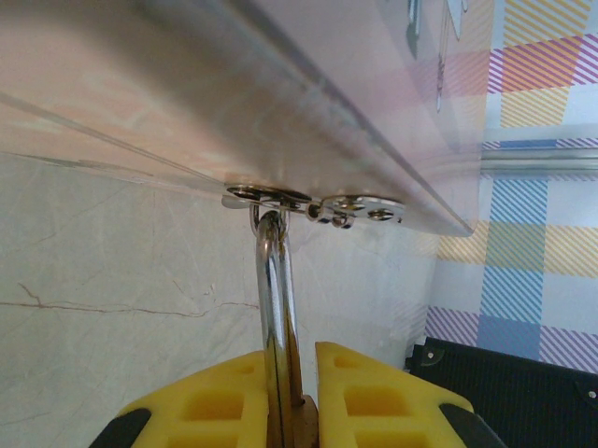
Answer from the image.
Taking depth into account, the spot at (553, 260) and the padlock at (275, 336) are 69.4 cm apart.
From the spot at (86, 388) to the spot at (32, 222) it is 4.9 cm.
The range from the camera to the padlock at (275, 336) is 7.4 cm.
From the viewpoint of this photo, the spot at (170, 324) is 12.7 cm away.
From the spot at (170, 324) to the spot at (309, 282) it is 10.4 cm.
